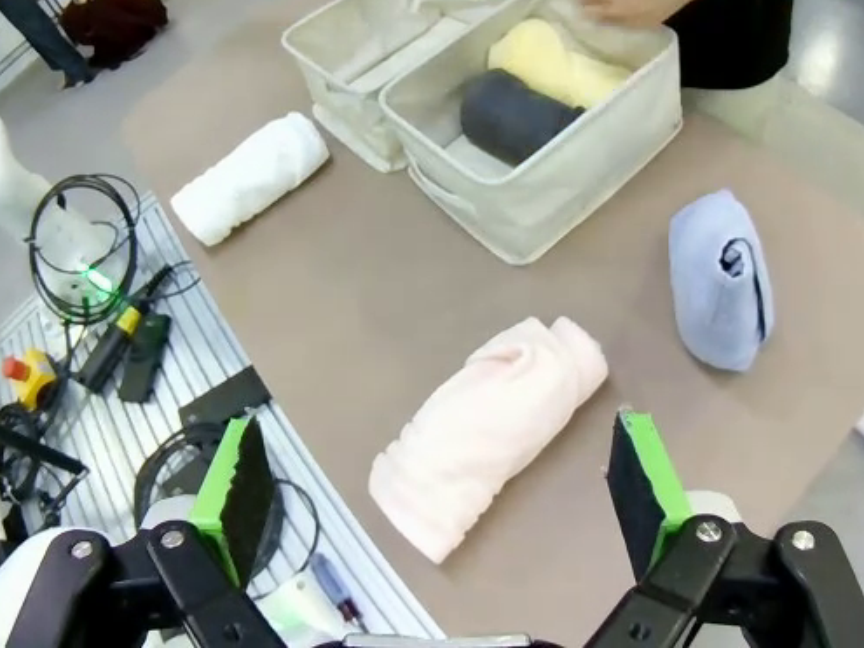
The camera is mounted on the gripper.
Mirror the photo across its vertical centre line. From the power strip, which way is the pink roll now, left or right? left
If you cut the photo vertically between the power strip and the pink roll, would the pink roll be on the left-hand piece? no
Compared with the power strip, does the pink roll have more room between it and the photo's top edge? yes
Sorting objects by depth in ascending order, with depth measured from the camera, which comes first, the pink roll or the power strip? the pink roll
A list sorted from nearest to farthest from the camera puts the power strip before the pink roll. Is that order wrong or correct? wrong
